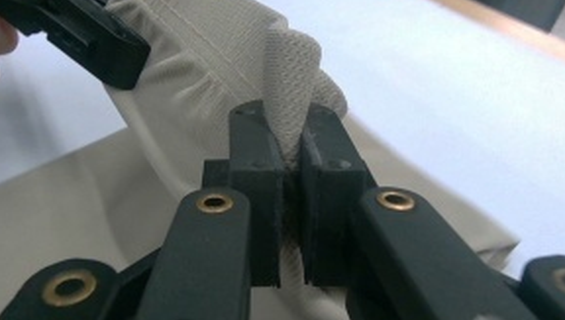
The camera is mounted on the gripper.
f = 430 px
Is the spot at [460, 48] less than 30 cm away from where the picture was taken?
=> no
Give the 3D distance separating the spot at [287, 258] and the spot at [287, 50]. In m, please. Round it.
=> Close to 0.05 m.
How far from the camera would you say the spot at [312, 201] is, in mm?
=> That's 83 mm.
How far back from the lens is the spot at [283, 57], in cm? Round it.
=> Roughly 10 cm.
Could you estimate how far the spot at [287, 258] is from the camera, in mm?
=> Roughly 96 mm from the viewpoint.
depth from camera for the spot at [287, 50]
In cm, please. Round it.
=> Roughly 10 cm.
